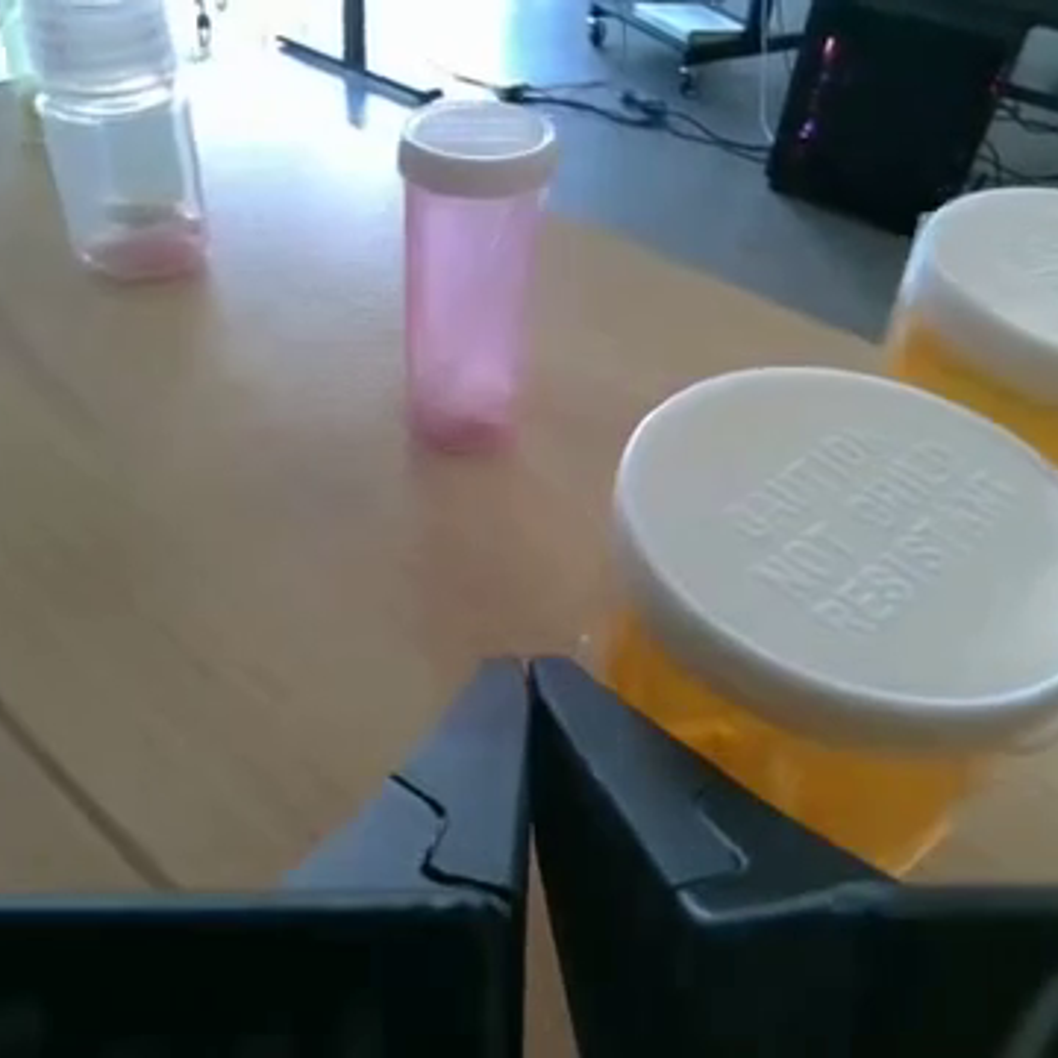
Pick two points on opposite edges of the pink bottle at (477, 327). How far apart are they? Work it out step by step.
Physical size ~ 6.7 cm
Edge pixels: (477, 101), (477, 454)
Size in pixels = 454 - 101 = 353 px
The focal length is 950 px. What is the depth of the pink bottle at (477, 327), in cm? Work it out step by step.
Distance = focal length * physical size / size in pixels = 950 * 6.7 / 353 = 18.0 cm
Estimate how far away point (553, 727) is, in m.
0.086
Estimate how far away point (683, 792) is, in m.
0.071
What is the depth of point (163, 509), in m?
0.178
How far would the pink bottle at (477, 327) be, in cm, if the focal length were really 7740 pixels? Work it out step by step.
Distance = focal length * physical size / size in pixels = 7740 * 6.7 / 353 = 146.9 cm
